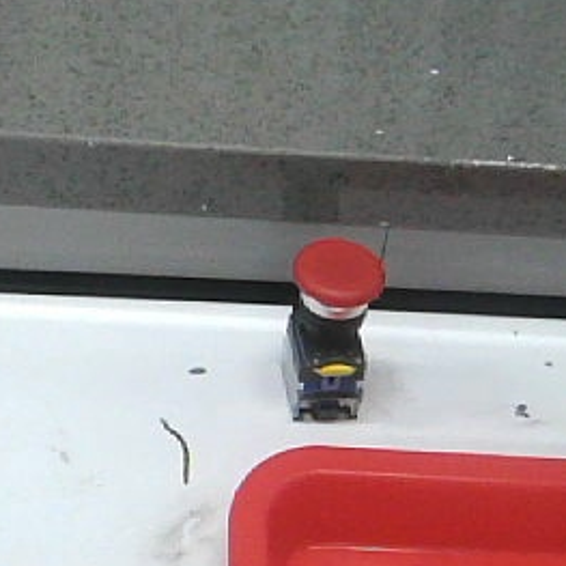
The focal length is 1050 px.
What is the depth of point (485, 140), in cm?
48.7
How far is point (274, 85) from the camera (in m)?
0.518
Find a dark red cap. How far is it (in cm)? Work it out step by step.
Pixel: (338, 272)
Opposite edges: (293, 273), (384, 273)
Size in pixels = 384 - 293 = 91 px
True size ≈ 3.7 cm
Distance from the camera = focal length · true size / size in pixels = 1050 · 3.7 / 91 = 42.7 cm
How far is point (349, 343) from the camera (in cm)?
44.4
